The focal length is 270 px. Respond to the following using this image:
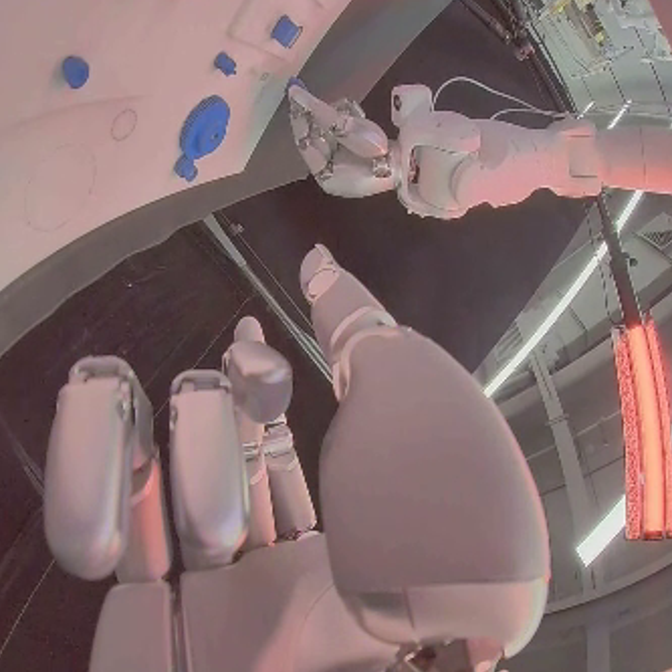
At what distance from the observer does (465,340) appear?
1.275m

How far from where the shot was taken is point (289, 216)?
109.6 centimetres

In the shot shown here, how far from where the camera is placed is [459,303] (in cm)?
123.0

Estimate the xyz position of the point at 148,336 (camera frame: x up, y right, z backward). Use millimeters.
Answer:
(13, -530, -661)

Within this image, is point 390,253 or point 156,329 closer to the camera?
point 156,329

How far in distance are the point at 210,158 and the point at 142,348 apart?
54.5 cm

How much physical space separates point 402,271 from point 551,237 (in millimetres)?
858

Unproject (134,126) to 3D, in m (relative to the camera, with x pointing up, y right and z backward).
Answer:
(0.145, -0.161, -0.163)

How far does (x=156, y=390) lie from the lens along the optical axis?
666mm

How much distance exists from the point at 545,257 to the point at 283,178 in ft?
4.376

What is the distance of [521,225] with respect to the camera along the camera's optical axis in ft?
3.708

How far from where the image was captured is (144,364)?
644 mm

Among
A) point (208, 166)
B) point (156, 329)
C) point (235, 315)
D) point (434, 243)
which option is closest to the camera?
point (208, 166)

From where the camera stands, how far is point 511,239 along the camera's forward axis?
3.767 feet

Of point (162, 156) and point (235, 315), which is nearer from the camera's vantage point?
point (162, 156)

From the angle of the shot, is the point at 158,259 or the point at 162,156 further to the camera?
the point at 158,259

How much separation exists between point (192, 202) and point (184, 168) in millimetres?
103

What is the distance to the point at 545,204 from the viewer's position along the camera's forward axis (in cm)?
110.4

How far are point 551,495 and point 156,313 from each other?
329.9cm

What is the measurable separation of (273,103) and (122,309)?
58.7cm

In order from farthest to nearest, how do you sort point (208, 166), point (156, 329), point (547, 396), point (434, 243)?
point (547, 396)
point (434, 243)
point (156, 329)
point (208, 166)

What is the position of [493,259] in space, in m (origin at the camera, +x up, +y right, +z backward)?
(0.308, 0.750, -1.175)

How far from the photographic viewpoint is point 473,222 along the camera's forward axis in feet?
3.712
